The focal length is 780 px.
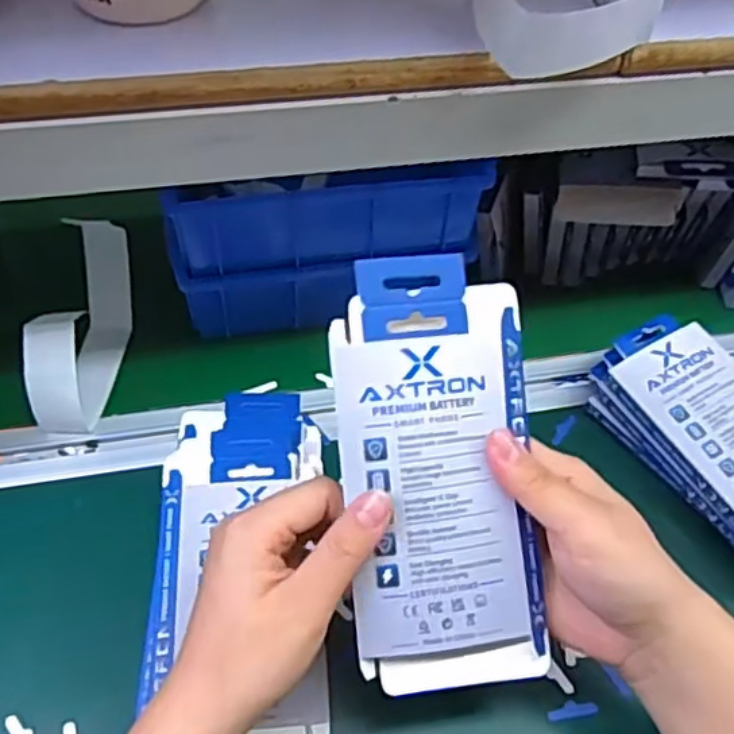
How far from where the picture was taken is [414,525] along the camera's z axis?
1.097ft

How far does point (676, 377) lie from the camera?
0.479 metres

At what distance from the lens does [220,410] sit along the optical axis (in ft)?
1.629

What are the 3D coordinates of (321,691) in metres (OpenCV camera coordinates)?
(-0.023, 0.164, 0.394)

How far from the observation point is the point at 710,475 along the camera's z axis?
447 mm

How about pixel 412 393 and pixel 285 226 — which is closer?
pixel 412 393

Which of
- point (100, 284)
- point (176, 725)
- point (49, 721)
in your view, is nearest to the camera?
point (176, 725)

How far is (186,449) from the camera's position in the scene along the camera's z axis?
472 millimetres

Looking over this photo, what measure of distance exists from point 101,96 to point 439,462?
209 millimetres

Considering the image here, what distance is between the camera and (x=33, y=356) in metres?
0.464

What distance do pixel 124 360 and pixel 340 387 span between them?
9.53 inches

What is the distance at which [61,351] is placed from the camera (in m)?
0.467

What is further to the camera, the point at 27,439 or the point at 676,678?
the point at 27,439

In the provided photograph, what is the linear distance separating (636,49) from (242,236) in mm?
240

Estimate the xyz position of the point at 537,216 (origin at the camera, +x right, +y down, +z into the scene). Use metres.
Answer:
(0.118, -0.104, 0.539)

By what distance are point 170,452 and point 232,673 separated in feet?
0.614

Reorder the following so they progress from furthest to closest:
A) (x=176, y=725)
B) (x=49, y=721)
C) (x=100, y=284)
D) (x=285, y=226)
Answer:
1. (x=100, y=284)
2. (x=285, y=226)
3. (x=49, y=721)
4. (x=176, y=725)

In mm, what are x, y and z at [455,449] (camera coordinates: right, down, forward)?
(39, 36, 340)

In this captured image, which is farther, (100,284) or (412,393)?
(100,284)

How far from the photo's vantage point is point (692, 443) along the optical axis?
17.94 inches

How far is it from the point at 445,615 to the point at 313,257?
246 millimetres

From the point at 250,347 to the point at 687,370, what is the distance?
0.283 meters

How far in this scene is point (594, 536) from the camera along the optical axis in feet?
1.060
